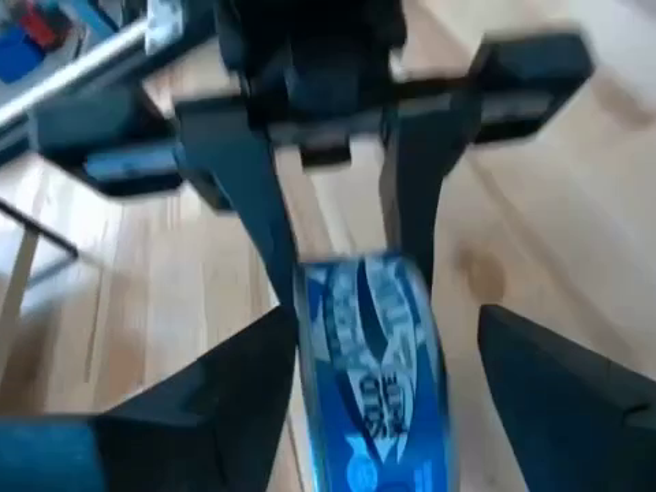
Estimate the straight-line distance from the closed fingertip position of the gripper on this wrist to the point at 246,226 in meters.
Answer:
0.060

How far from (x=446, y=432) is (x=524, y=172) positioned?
0.167 m

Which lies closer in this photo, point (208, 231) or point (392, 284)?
point (392, 284)

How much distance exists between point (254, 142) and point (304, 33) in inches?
1.58

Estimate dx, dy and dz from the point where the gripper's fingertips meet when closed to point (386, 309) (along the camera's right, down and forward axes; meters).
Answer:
(-0.002, -0.005, -0.003)

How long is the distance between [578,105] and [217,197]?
7.74 inches

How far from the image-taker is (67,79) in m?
0.577

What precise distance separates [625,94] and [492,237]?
4.20 inches

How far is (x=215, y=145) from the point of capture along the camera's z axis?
5.40 inches

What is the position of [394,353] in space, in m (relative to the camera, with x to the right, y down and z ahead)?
(0.015, 0.025, 0.102)

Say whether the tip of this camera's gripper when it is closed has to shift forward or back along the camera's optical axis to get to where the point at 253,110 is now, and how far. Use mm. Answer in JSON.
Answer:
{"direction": "forward", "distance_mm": 39}

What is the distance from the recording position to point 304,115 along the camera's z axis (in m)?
0.153

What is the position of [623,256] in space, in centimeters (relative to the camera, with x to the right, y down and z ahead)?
(12.5, 0.4, 18.0)

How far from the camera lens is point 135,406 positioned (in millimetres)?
60

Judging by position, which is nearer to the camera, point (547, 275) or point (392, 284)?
point (392, 284)

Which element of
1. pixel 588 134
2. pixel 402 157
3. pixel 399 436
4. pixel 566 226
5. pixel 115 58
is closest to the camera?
pixel 399 436

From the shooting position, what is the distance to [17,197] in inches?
19.09

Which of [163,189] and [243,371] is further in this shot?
[163,189]

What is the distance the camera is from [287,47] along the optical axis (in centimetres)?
14.3

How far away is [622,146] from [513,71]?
11.1 cm

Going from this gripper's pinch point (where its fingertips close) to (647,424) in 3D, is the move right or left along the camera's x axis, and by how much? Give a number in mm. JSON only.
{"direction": "right", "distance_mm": 24}

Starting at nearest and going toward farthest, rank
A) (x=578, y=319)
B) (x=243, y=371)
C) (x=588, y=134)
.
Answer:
(x=243, y=371), (x=578, y=319), (x=588, y=134)

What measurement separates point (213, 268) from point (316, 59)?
17.9cm

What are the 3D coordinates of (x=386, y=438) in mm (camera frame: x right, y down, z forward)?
(13, 42, 97)

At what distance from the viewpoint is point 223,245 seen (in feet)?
0.971

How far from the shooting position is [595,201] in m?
0.198

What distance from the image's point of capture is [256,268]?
0.889 ft
